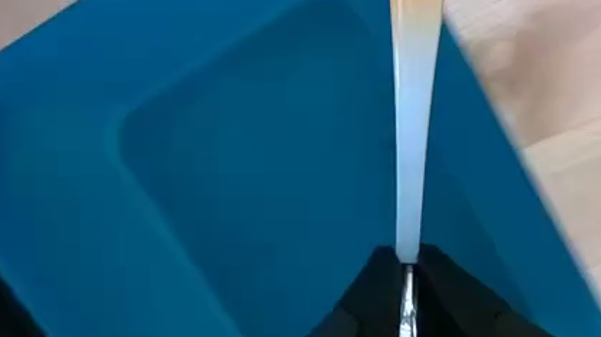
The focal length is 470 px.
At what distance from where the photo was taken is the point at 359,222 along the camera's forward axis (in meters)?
0.179

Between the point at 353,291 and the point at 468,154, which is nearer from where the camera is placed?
the point at 353,291

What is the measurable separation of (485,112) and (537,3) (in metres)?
0.043

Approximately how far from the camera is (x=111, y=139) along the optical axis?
0.187 metres

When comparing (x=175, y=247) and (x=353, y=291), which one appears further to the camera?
(x=175, y=247)

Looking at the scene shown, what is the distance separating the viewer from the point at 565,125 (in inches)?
6.46

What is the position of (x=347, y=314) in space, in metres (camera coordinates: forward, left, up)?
(0.069, -0.007, -0.022)

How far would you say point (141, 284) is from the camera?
19.3 centimetres

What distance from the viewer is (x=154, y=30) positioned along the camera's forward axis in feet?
0.587

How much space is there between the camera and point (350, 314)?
0.069m

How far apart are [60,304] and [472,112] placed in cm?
17.8

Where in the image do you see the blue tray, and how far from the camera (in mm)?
(184, 136), 184 mm

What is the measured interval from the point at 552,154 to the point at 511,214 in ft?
0.091

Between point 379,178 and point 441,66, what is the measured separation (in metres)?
0.047

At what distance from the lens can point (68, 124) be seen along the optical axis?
0.188 meters

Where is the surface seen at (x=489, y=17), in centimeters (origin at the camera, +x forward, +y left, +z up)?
(16.3, -6.9, 5.5)

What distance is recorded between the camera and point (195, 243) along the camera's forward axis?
189 millimetres

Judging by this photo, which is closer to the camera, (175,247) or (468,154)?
(468,154)
